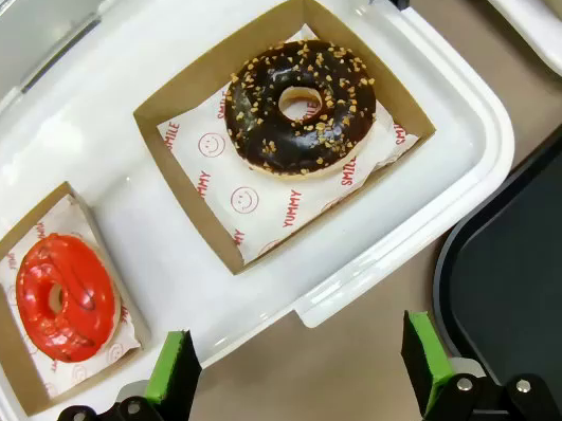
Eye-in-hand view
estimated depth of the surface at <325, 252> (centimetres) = 23.2
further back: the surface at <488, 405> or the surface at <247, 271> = surface at <247, 271>
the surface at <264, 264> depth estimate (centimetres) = 23.7
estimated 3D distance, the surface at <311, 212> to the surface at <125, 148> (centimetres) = 14.6
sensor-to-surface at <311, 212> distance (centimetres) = 23.3
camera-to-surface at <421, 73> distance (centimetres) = 23.4
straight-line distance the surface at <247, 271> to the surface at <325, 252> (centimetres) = 5.1
